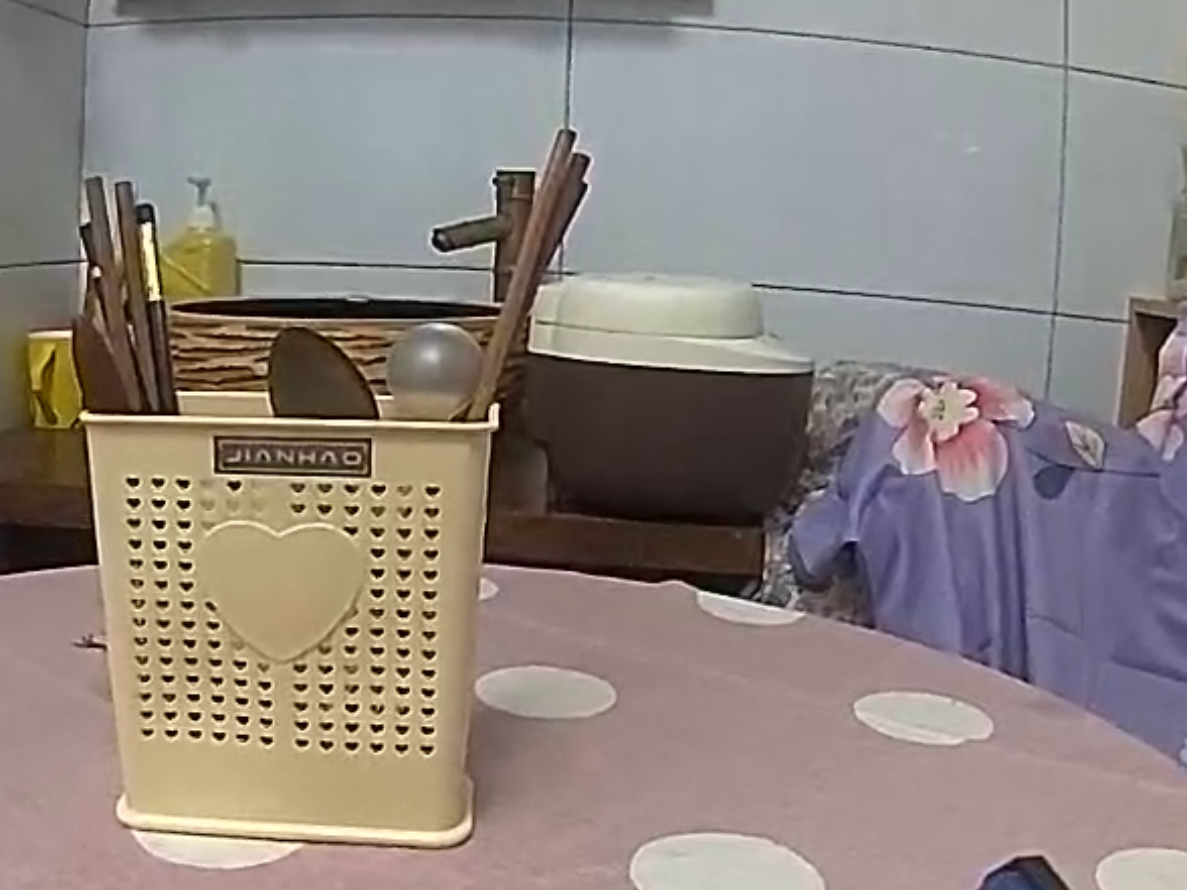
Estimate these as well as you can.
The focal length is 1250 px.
Would you say the cream perforated utensil holder at pixel (x=285, y=568) is wider than 200 mm?
A) Yes
B) No
=> B)
Tell me which way the cream perforated utensil holder at pixel (x=285, y=568) should move sideways to be centred in the frame.
A) left
B) right
=> B)
